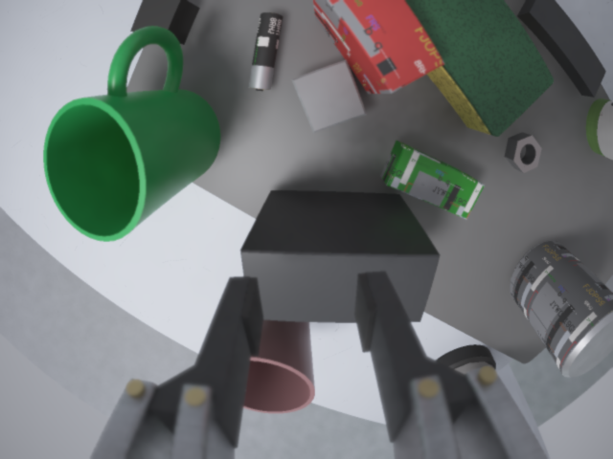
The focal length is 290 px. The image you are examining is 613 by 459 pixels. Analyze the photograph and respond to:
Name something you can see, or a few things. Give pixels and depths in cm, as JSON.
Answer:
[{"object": "mug", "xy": [105, 155], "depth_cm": 15.2}, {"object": "cube", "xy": [167, 16], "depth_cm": 12.7}, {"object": "block", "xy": [329, 96], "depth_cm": 15.5}, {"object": "box", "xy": [330, 251], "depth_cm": 12.9}, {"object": "battery", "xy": [265, 51], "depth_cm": 15.0}, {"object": "cup", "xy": [277, 381], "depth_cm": 19.8}]

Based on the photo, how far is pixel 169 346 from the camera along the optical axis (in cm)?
172.1

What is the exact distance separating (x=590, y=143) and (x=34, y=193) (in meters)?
0.556

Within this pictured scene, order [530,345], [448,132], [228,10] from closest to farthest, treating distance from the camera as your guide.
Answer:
[228,10] → [448,132] → [530,345]

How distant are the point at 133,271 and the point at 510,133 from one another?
352 millimetres

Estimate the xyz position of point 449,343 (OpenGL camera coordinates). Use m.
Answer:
(0.154, -0.123, -0.271)

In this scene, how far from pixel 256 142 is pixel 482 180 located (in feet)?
0.554

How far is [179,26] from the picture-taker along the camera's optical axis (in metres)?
0.140

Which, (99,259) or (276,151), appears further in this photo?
(99,259)

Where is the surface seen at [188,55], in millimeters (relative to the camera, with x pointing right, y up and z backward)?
(-81, 119, -163)

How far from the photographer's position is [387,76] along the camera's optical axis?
0.348ft

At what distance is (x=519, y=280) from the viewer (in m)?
0.209

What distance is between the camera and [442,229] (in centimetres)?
21.1

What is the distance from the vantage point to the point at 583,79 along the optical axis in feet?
0.421

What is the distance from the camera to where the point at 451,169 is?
16.6cm

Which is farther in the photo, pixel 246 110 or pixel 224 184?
pixel 224 184

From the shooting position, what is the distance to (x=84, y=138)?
0.414 ft

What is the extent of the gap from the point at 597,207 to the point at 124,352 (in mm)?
2595
